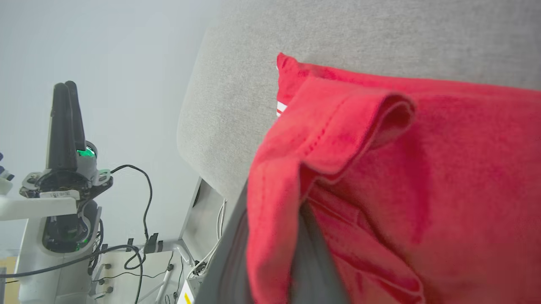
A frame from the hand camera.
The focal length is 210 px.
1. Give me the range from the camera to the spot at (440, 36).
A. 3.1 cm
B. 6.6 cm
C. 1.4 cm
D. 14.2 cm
D
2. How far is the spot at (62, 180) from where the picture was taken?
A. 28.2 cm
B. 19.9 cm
B
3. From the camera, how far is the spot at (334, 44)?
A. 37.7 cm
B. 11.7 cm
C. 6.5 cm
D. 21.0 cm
D
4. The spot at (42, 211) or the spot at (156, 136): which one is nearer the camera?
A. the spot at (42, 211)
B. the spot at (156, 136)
A
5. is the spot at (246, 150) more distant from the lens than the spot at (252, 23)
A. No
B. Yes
A
